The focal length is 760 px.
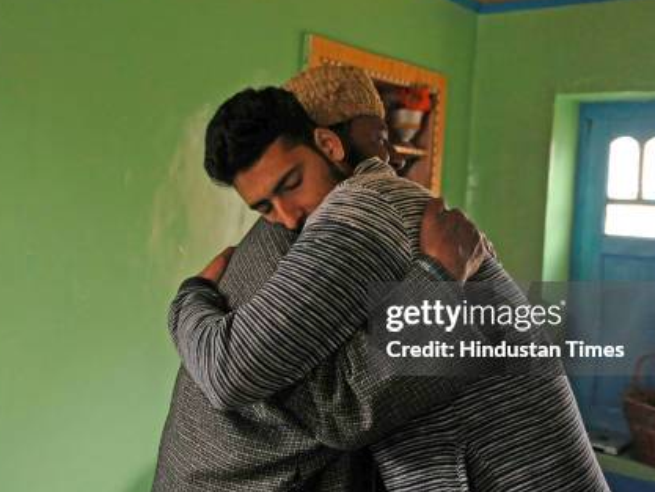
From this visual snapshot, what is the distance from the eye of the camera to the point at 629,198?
2.85 meters

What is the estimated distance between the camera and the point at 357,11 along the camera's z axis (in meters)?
2.33

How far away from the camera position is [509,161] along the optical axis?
2902 millimetres

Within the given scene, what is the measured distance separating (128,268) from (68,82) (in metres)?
0.44

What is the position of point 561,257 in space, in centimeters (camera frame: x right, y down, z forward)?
(89, 4, 295)

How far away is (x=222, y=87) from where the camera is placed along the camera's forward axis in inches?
75.4

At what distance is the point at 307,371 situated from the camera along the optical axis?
2.63 ft

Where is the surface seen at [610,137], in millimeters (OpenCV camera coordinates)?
(1054, -406, 2885)

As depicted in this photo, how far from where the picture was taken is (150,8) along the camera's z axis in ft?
5.59

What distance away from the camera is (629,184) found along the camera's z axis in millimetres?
2859

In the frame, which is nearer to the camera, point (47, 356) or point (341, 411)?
point (341, 411)

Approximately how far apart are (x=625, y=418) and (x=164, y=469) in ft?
6.72

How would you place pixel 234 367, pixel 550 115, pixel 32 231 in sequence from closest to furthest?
pixel 234 367
pixel 32 231
pixel 550 115

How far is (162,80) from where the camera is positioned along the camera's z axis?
69.1 inches

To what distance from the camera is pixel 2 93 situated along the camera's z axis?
1424 mm

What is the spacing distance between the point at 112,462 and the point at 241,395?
3.57 ft

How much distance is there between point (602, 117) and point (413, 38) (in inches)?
32.2

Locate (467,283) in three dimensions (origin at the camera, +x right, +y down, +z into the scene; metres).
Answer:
(0.16, 0.04, 0.86)

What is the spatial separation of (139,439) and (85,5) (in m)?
1.01

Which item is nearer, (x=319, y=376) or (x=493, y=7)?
(x=319, y=376)

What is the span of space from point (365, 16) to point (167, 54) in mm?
830

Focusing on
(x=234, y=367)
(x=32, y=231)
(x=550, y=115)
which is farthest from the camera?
(x=550, y=115)

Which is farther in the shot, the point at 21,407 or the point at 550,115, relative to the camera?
the point at 550,115
